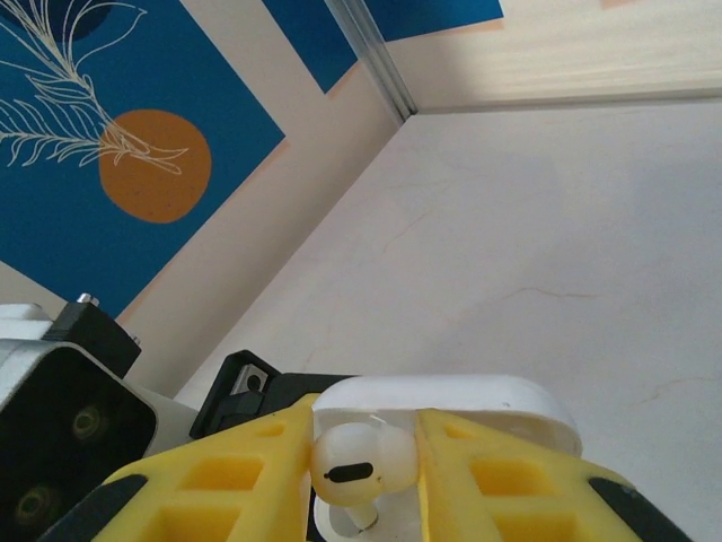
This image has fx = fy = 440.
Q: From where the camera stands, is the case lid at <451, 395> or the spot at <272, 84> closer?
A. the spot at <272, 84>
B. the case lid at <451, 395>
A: B.
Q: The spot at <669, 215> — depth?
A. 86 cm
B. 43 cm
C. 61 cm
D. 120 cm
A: B.
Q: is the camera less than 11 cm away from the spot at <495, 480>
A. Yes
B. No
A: A.
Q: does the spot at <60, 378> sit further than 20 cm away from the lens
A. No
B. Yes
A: A.
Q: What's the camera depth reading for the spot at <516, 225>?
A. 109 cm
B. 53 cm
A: B.
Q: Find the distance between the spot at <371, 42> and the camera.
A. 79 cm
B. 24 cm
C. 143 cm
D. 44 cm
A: A.
